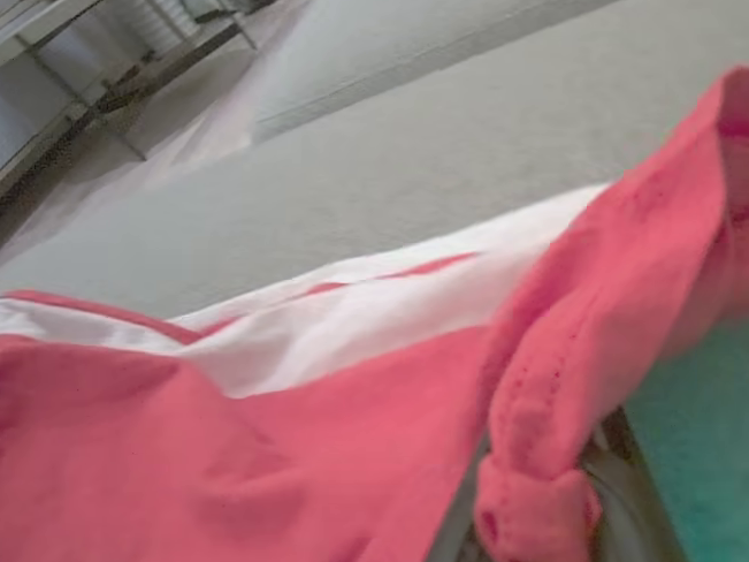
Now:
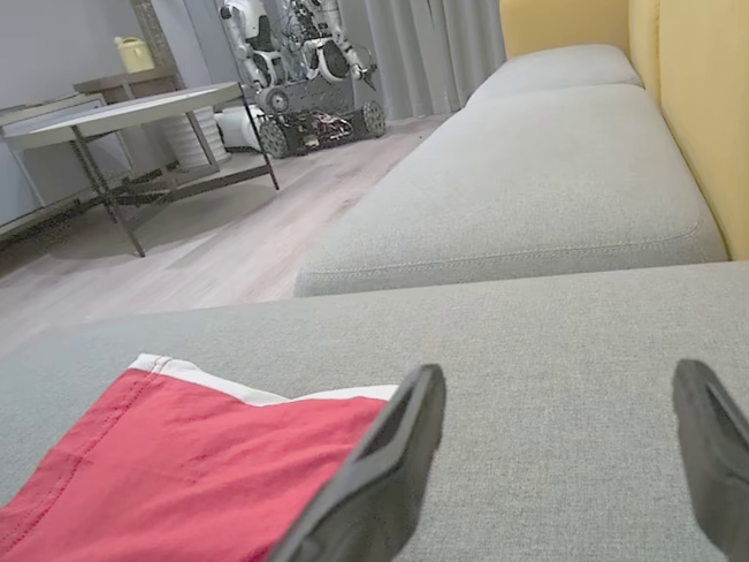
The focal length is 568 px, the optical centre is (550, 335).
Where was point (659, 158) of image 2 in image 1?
out of view
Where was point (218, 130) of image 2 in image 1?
[178, 1]
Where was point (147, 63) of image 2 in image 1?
out of view
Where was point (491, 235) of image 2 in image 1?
[459, 6]
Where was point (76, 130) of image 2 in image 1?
[21, 39]
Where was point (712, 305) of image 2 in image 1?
out of view
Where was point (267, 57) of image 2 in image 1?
out of view
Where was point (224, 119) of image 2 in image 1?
out of view
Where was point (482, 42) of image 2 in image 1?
out of view
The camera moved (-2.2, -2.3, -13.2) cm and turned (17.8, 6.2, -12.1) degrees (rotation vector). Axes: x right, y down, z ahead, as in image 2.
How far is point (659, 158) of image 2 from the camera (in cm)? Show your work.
Same point in image 1: out of view, so can't triangulate
Depth ~ 88.4 cm
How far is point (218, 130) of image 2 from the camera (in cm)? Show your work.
Same point in image 1: (178, 1)
Lens distortion: too large to triangulate
Depth ~ 326.9 cm
